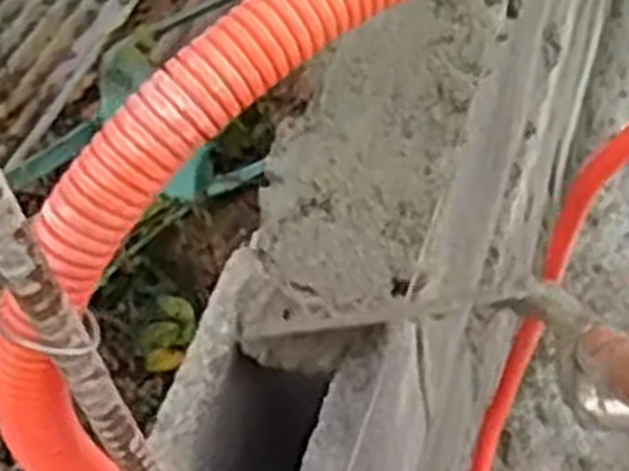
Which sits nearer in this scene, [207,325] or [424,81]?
[207,325]

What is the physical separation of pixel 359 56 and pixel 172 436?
0.250 m

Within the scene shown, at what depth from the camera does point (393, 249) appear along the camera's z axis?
22.04 inches

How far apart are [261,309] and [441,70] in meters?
0.179

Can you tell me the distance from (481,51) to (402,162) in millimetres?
91

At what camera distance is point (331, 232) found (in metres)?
0.571

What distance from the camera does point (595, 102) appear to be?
1.820 metres

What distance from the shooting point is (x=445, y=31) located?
25.18 inches

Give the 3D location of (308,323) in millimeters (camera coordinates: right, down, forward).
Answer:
(-3, 43, 537)

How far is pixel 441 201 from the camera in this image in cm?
58.0

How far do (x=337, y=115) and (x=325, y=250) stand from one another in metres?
0.093

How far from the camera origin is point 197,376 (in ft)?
1.758

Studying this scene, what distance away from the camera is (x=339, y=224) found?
22.57 inches

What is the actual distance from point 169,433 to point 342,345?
91mm

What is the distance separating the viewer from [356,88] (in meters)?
0.624

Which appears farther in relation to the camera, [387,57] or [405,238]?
[387,57]

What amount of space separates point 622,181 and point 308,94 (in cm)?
120.2

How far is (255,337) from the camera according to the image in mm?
538

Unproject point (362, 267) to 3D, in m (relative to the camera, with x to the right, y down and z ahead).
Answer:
(0.025, 0.017, 0.554)

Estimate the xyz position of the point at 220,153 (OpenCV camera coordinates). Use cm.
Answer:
(-5.1, -4.5, 60.8)
